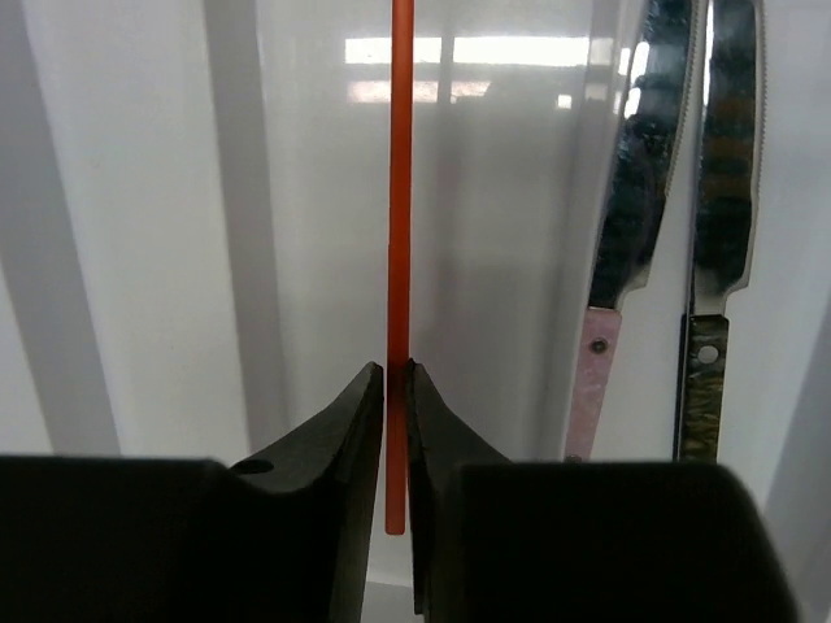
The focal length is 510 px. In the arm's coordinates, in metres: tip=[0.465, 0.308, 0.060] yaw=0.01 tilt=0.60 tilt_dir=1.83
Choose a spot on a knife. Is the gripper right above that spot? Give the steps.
Knife: pixel (658, 74)
Going straight down, the gripper lands at: (394, 375)
Error right in the picture ≈ 0.070 m
Error up in the picture ≈ 0.084 m
Picture right, in the arm's axes = (cos(yaw), sin(yaw)) = (cos(0.01), sin(0.01)) = (1.000, 0.010)
Picture up, in the arm's axes = (-sin(yaw), cos(yaw)) = (-0.010, 1.000)
Move = error right * picture right + error up * picture up = 0.070 * (1.000, 0.010) + 0.084 * (-0.010, 1.000) = (0.069, 0.085) m
Target = tip + move = (0.465, 0.308) + (0.069, 0.085) = (0.534, 0.393) m
Distance to move = sqrt(0.069^2 + 0.085^2) = 0.109 m
Lined up (within 0.02 m)? 0.109 >= 0.02, so no
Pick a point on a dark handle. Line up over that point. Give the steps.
Dark handle: pixel (705, 353)
Going straight down, the gripper lands at: (394, 375)
Error right in the picture ≈ 0.097 m
Error up in the picture ≈ 0.001 m
Picture right, in the arm's axes = (cos(yaw), sin(yaw)) = (cos(0.01), sin(0.01)) = (1.000, 0.010)
Picture up, in the arm's axes = (-sin(yaw), cos(yaw)) = (-0.010, 1.000)
Move = error right * picture right + error up * picture up = 0.097 * (1.000, 0.010) + 0.001 * (-0.010, 1.000) = (0.097, 0.002) m
Target = tip + move = (0.465, 0.308) + (0.097, 0.002) = (0.562, 0.310) m
Distance to move = sqrt(0.097^2 + 0.002^2) = 0.097 m
Lined up before the move (within 0.02 m)? 0.097 >= 0.02, so no
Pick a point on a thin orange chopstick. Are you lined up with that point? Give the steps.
Thin orange chopstick: pixel (399, 55)
Going straight down, the gripper lands at: (394, 375)
Error right in the picture ≈ 0.003 m
Error up in the picture ≈ 0.084 m
Picture right, in the arm's axes = (cos(yaw), sin(yaw)) = (cos(0.01), sin(0.01)) = (1.000, 0.010)
Picture up, in the arm's axes = (-sin(yaw), cos(yaw)) = (-0.010, 1.000)
Move = error right * picture right + error up * picture up = 0.003 * (1.000, 0.010) + 0.084 * (-0.010, 1.000) = (0.002, 0.084) m
Target = tip + move = (0.465, 0.308) + (0.002, 0.084) = (0.467, 0.392) m
Distance to move = sqrt(0.002^2 + 0.084^2) = 0.084 m
Lined up (within 0.02 m)? 0.084 >= 0.02, so no
